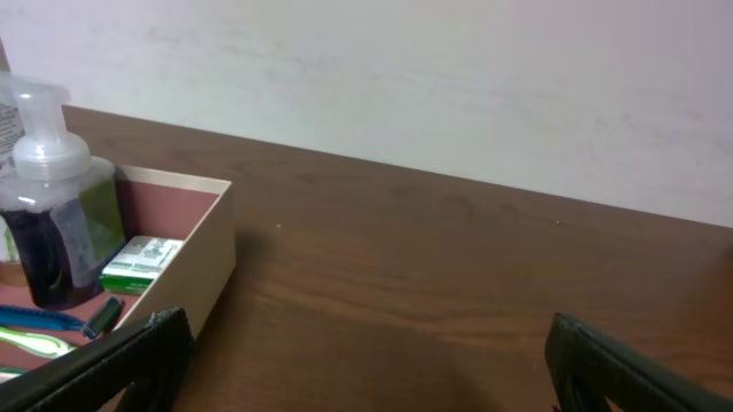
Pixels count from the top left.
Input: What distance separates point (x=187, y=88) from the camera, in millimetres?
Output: 601 mm
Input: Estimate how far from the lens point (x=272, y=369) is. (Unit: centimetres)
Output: 27.3 cm
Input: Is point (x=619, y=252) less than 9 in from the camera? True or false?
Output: false
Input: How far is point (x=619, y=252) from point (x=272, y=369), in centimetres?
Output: 46.2 cm
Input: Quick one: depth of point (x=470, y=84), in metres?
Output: 0.532 m
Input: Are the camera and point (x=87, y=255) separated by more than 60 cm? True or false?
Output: false
